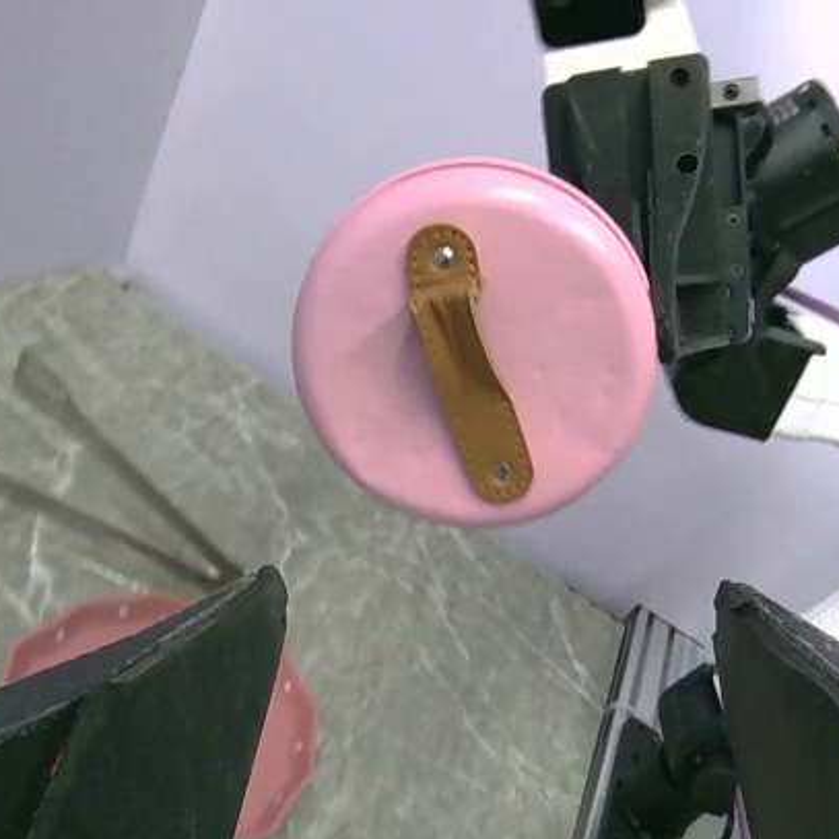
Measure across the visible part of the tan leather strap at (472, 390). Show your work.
Physical size ≈ 8.0 cm
Endpoints: (429, 225), (501, 501)
Size in the image = sqrt((501 - 429)^2 + (501 - 225)^2) = 285 px
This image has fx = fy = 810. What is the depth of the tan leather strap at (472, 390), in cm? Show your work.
Depth = focal length * physical size / size in the image = 810 * 8.0 / 285 = 22.7 cm
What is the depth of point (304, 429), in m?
0.847
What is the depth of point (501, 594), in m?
0.817
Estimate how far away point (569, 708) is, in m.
0.746
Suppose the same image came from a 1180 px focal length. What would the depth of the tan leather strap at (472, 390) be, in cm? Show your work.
Depth = focal length * physical size / size in the image = 1180 * 8.0 / 285 = 33.1 cm
